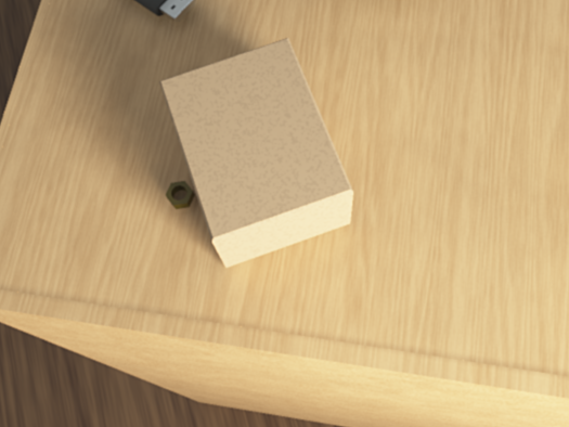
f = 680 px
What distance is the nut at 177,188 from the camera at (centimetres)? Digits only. 26.9
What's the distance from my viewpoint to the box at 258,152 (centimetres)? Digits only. 23.7
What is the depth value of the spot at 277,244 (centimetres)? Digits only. 25.5
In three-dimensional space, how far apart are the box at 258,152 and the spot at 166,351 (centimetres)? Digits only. 11.9
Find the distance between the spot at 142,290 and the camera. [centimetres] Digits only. 25.9
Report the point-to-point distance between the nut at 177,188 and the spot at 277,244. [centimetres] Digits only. 4.8
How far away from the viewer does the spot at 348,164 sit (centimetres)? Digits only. 27.2
